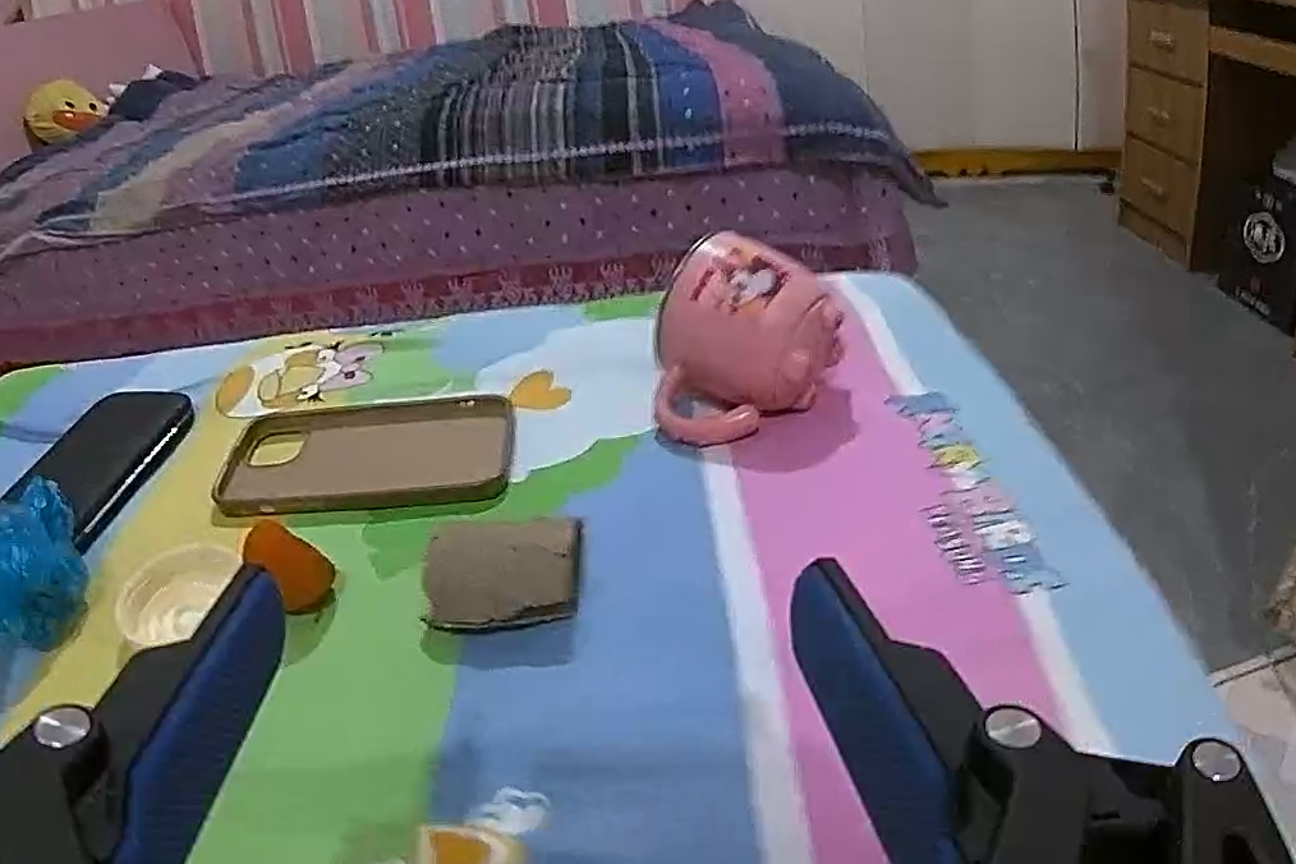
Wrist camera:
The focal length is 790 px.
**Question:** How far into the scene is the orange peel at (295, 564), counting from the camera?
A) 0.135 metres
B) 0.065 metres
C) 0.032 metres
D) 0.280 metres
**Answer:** D)

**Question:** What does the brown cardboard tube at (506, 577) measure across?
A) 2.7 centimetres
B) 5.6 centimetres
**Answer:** B)

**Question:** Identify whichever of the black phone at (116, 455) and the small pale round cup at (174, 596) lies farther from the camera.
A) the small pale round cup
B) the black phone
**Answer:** B)

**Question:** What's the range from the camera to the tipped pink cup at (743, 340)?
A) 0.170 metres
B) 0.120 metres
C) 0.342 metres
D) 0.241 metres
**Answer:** C)

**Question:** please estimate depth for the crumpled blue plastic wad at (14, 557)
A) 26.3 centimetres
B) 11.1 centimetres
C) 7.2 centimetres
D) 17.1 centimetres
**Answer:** A)

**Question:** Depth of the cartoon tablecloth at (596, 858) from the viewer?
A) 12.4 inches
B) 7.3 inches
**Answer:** B)

